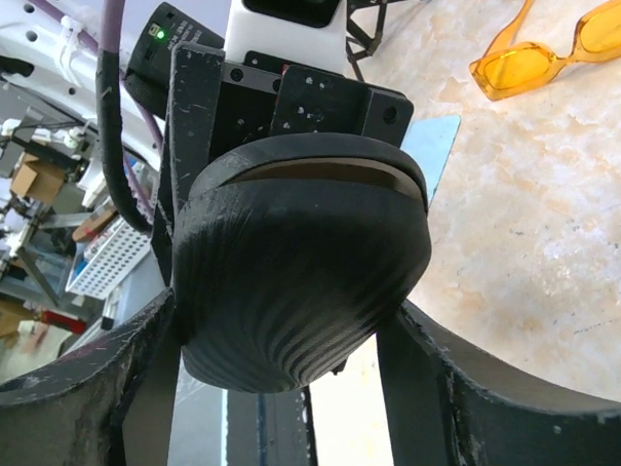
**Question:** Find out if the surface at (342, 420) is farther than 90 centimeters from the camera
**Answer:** No

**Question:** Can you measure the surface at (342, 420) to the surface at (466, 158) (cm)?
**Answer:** 25.6 centimeters

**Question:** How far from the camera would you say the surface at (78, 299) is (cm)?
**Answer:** 422.9 centimeters

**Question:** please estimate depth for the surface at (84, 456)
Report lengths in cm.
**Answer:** 6.7 centimeters

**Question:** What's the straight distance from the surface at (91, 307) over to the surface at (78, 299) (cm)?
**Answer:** 19.4 centimeters

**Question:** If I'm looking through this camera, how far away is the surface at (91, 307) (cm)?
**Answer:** 415.9 centimeters

